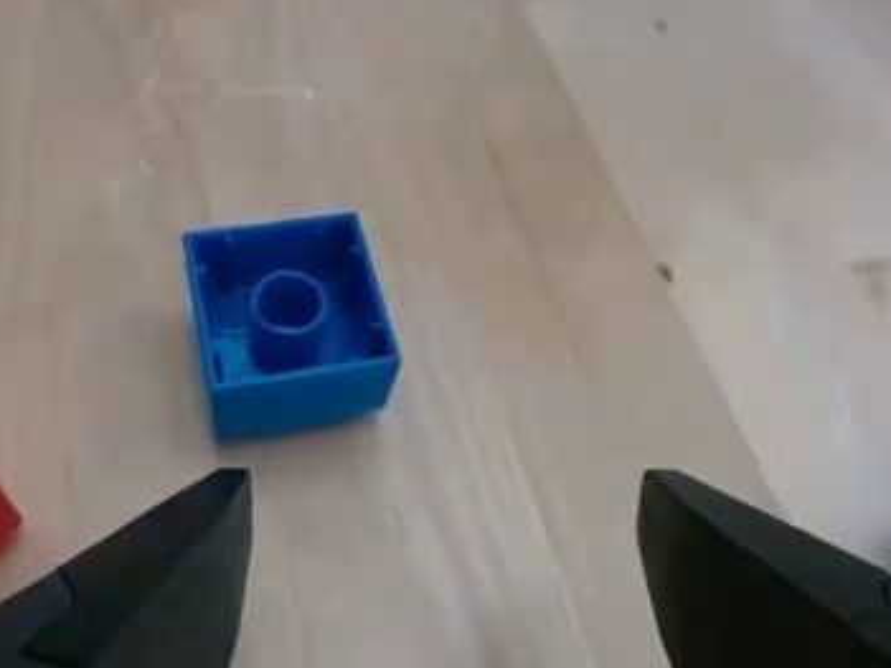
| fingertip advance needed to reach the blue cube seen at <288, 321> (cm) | 4 |
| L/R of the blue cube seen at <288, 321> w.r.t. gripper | left |
